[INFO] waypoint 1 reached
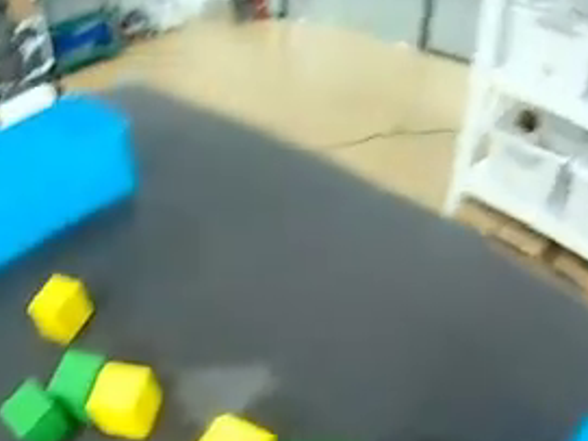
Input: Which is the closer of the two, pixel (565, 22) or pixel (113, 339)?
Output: pixel (113, 339)
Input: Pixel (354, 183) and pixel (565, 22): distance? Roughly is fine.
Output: approx. 42 inches
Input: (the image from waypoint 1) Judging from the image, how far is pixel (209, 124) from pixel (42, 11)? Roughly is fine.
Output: approx. 144 inches
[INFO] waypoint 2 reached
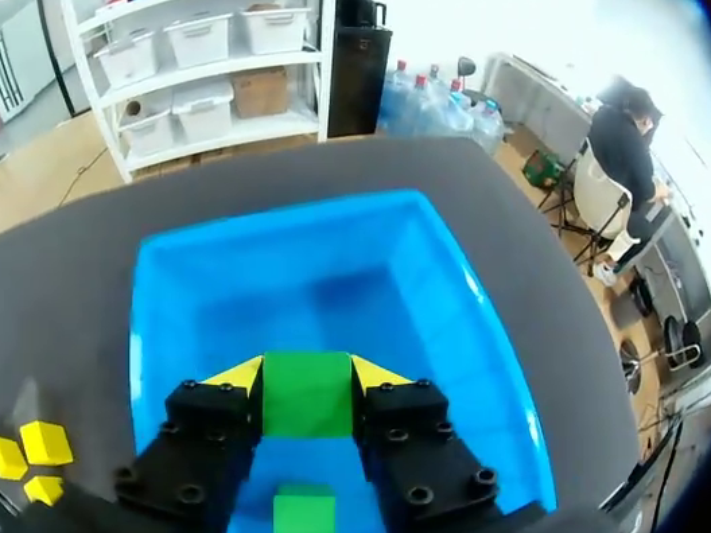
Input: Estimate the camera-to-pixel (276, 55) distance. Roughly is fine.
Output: approx. 37 inches
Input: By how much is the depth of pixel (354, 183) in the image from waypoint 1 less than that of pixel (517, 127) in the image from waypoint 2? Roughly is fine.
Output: 63 inches
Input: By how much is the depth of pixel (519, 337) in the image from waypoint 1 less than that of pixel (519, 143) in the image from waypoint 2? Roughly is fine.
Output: 64 inches
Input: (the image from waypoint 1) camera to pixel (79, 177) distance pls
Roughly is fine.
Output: approx. 16 inches
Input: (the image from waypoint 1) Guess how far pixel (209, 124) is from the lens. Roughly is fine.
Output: approx. 22 inches
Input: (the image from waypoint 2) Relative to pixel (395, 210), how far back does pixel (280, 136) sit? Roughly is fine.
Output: approx. 44 inches
